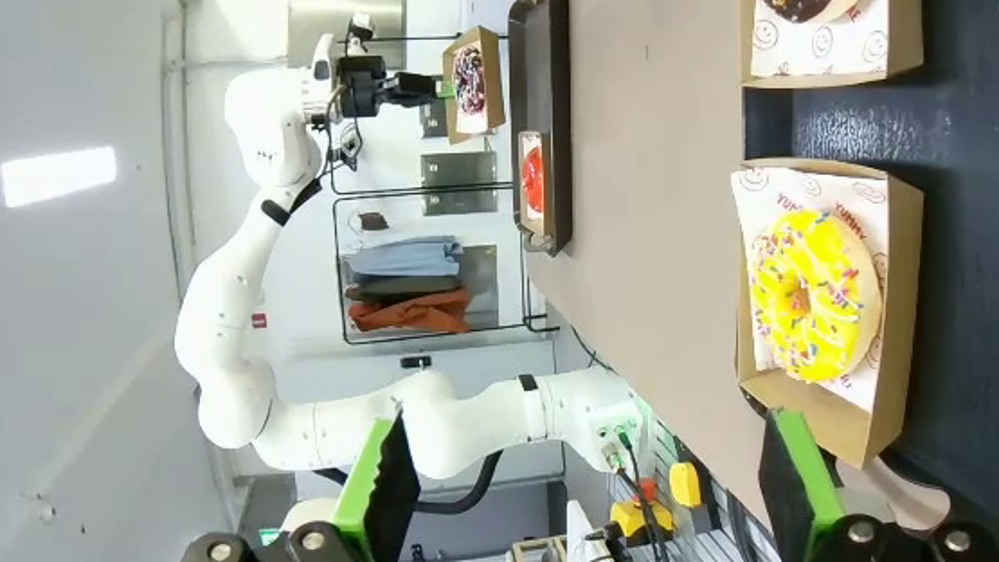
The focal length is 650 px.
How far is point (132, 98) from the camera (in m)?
2.937
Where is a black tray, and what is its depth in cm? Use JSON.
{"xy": [553, 47], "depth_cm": 81.2}
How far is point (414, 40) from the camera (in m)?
4.102
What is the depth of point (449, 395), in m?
1.002
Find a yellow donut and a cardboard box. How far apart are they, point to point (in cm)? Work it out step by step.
Yellow donut: at (816, 296), depth ≈ 31.6 cm
Cardboard box: at (852, 431), depth ≈ 30.1 cm
Offset in the image plane ≈ 7.1 cm
Depth offset = 31.6 - 30.1 = 1.5 cm
Total distance = sqrt(offset in the image plane^2 + depth offset^2) = sqrt(7.1^2 + 1.5^2) = 7.3 cm
